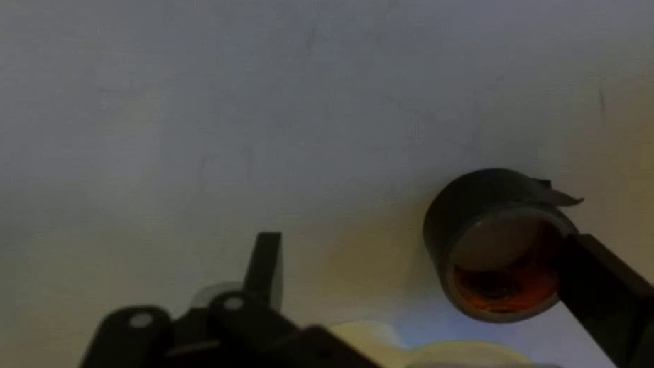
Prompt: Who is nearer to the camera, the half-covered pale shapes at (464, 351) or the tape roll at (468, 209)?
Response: The tape roll.

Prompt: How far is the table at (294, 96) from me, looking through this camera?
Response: Around 17.3 cm.

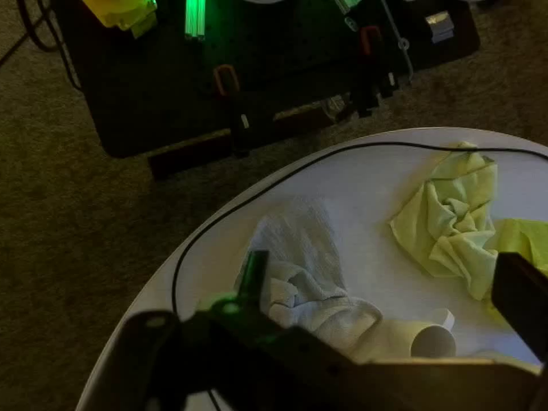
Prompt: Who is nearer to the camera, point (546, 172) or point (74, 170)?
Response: Point (546, 172).

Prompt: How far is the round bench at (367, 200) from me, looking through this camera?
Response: Around 73.0 cm.

